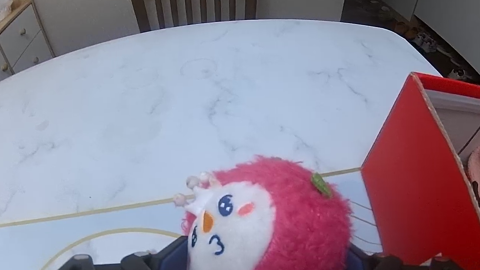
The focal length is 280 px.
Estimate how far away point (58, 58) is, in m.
0.33
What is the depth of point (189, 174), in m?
0.22
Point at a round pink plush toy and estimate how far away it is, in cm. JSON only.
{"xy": [269, 234], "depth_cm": 11.2}
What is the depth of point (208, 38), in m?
0.34
